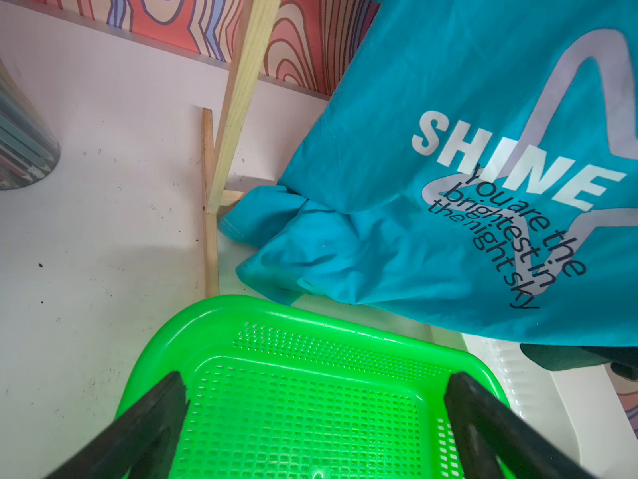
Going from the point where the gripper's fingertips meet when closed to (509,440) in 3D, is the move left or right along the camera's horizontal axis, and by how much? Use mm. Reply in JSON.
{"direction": "right", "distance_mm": 48}

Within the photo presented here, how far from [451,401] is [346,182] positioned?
0.24 meters

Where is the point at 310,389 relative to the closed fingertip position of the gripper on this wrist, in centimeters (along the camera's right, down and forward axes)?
(-0.8, 10.9, 20.8)

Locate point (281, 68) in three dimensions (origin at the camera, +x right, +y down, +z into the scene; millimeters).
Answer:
(-69, -296, 488)

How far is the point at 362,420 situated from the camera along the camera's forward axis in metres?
0.32

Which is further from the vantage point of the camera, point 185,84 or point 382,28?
point 185,84

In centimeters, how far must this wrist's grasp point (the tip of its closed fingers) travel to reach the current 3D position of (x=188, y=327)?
14.0

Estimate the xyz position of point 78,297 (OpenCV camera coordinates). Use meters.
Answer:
(-0.226, 0.051, 0.246)

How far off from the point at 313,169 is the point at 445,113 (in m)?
0.15

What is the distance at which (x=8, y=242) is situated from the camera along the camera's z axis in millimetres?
238

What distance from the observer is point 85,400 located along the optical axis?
0.736 ft

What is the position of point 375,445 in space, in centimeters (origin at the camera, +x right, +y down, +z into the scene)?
(6.4, 22.0, 31.1)

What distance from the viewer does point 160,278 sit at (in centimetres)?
28.3

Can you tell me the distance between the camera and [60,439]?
0.21m

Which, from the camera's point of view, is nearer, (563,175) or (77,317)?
(563,175)

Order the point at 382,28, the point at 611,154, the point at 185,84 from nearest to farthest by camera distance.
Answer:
1. the point at 611,154
2. the point at 382,28
3. the point at 185,84

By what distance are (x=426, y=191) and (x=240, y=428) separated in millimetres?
276

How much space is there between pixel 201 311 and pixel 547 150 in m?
0.27

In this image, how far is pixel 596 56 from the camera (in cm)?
15.1

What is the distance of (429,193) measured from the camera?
243 millimetres

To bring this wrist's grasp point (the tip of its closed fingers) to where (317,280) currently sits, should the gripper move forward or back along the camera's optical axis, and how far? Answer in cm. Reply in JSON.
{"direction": "forward", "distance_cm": 18.2}

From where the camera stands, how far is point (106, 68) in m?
0.34

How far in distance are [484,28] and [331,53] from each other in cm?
36.8

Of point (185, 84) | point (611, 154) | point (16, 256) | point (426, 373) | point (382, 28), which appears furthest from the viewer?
point (185, 84)

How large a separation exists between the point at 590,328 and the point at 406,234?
15.7cm

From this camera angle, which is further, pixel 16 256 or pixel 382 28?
pixel 16 256

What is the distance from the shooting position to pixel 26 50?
1.000 feet
